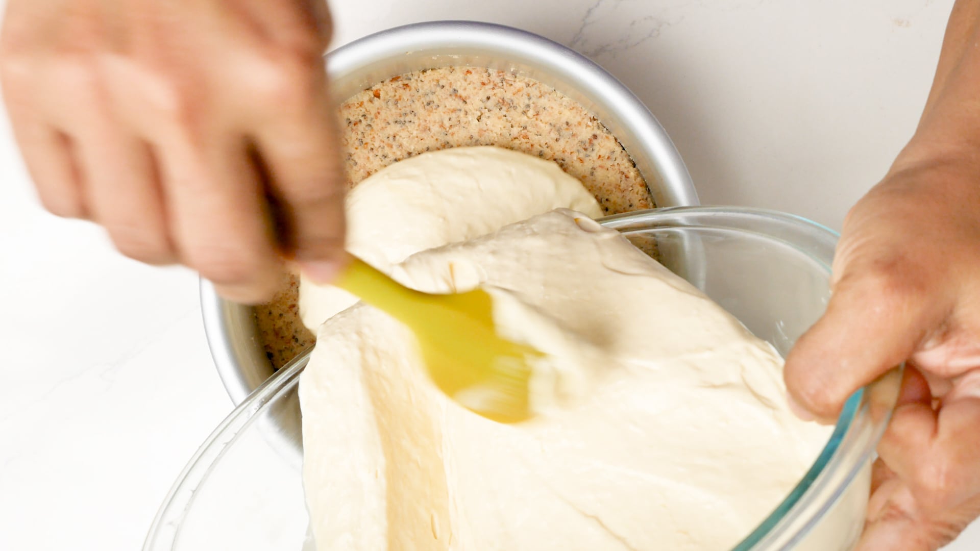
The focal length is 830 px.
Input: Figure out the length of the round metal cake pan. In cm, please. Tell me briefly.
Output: It's about 17.8 centimeters long.
